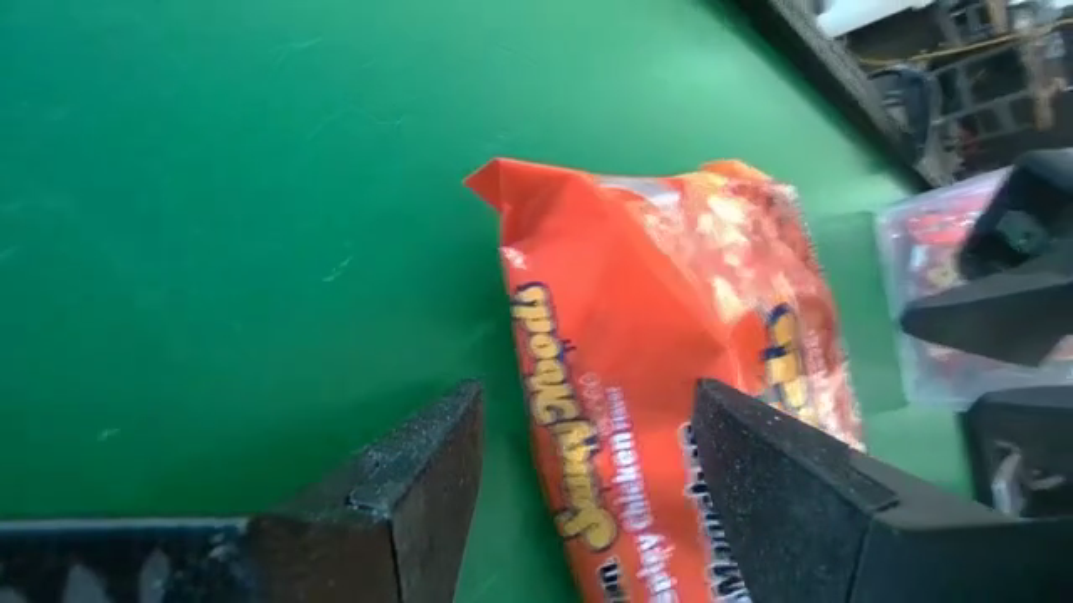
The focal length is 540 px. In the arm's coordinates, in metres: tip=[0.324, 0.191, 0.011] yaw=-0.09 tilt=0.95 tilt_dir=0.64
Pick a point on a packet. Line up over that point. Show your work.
Packet: at (671, 402)
Spot straight below the gripper: (591, 401)
Gap right in the image ~ 0.011 m
Gap up in the image ~ 0.000 m
Image right, in the arm's axes = (cos(yaw), sin(yaw)) = (cos(-0.09), sin(-0.09)) = (0.996, -0.090)
Image up, in the arm's axes = (-sin(yaw), cos(yaw)) = (0.090, 0.996)
Move = gap right * image right + gap up * image up = 0.011 * (0.996, -0.090) + 0.000 * (0.090, 0.996) = (0.011, -0.001) m
Goal = tip + move = (0.324, 0.191) + (0.011, -0.001) = (0.335, 0.190) m
Length of the move = sqrt(0.011**2 + (-0.001)**2) = 0.011 m
Lined up before moving (within 0.02 m)? 0.011 < 0.02, so yes
